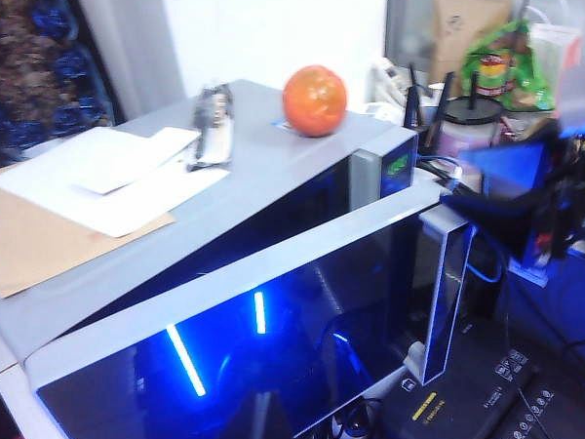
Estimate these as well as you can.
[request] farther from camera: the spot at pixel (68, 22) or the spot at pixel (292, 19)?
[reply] the spot at pixel (292, 19)
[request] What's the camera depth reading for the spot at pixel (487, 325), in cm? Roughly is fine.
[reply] 84 centimetres
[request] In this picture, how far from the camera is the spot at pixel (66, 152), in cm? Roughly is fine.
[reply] 52 centimetres
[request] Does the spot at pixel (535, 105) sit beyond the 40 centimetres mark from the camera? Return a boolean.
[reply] true
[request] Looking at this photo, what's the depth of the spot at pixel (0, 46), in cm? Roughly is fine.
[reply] 64 centimetres
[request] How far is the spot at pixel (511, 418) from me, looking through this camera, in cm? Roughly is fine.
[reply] 69 centimetres
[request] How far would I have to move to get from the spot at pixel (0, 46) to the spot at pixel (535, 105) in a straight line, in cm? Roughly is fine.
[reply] 99 centimetres
